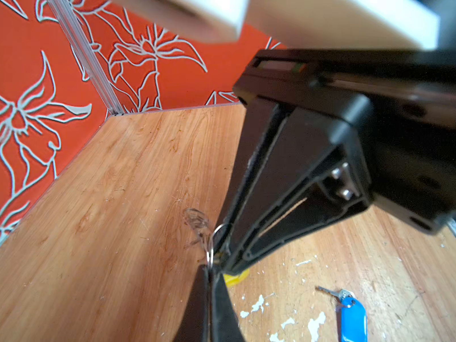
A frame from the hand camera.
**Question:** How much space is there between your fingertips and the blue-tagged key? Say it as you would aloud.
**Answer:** Twenty-one centimetres

